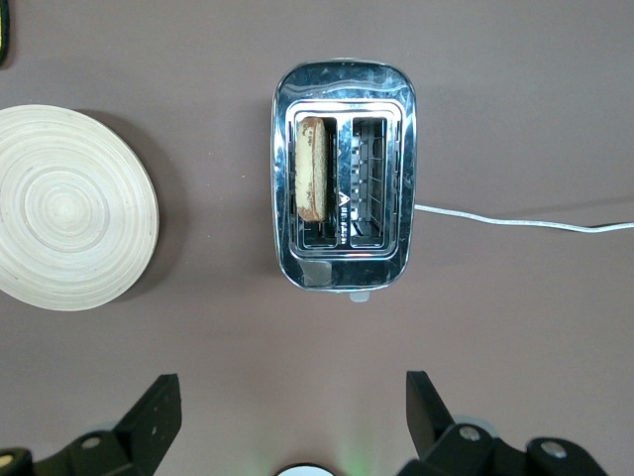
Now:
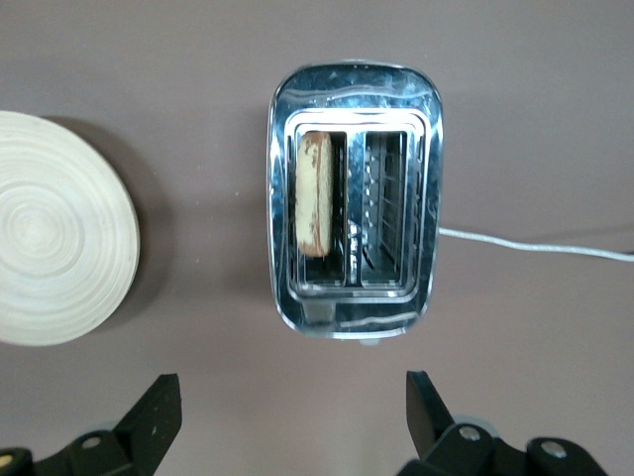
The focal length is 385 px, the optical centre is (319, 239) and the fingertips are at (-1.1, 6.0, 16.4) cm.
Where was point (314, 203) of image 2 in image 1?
[310, 174]
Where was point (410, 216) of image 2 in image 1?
[391, 188]
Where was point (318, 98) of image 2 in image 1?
[313, 92]
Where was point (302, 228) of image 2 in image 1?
[301, 195]
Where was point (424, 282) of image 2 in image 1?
[403, 243]
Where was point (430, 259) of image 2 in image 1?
[408, 224]
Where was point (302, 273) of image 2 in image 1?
[301, 238]
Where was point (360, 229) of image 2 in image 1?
[349, 200]
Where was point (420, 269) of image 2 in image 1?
[399, 232]
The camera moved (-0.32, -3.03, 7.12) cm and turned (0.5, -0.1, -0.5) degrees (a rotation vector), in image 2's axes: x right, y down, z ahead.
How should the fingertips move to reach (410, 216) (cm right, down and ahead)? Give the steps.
In image 1: (391, 188)
Lens distortion: small
Without the rotation = (391, 188) rotated by (-0.5, 0.1, 0.5) degrees = (392, 192)
Disparity in y = 192 - 216 = -24 px
Pixels from centre = 192 - 239 = -47 px
Depth = (focal length * move down - pixels from centre * move ahead) / disparity = (385 * (-3.03) - (-47) * 7.12) / (-24) = (-1166.55 - (-334.64)) / (-24) = -831.91 / (-24) = 34.7 cm
Right of the camera = (x - centre x) * depth / focal length = (410 - 319) * 34.7 / 385 = 8.2 cm
Down from the camera = (y - centre y) * depth / focal length = (216 - 239) * 34.7 / 385 = -2.1 cm
Offset = (right, down, depth) - fingertips = (8.2, -2.1, 34.7) - (-1.1, 6.0, 16.4) = (9.3, -8.1, 18.3) cm
Between the fingers? no
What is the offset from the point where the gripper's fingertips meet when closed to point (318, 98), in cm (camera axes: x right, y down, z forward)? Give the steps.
In image 1: (313, 92)
Lens distortion: small
Without the rotation = (313, 92) rotated by (-0.5, 0.1, 0.5) degrees = (315, 96)
Disparity in x = 315 - 318 = -3 px, too small to triangulate
Estimated depth ≈ 31.7 cm
Right of the camera = (x - centre x) * depth / focal length = (318 - 319) * 31.7 / 385 = -0.1 cm
Down from the camera = (y - centre y) * depth / focal length = (98 - 239) * 31.7 / 385 = -11.6 cm
Offset = (right, down, depth) - fingertips = (-0.1, -11.6, 31.7) - (-1.1, 6.0, 16.4) = (1.0, -17.6, 15.3) cm
Between the fingers? no
